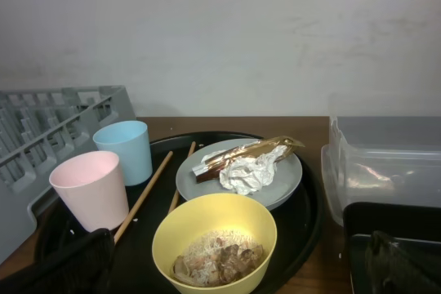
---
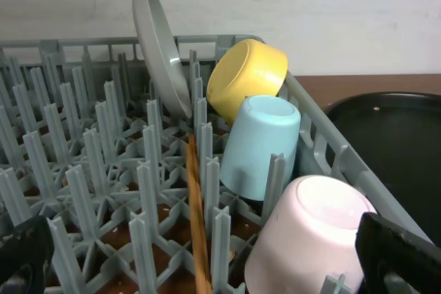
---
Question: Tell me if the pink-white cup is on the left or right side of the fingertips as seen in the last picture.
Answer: right

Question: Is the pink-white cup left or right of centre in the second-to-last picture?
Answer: left

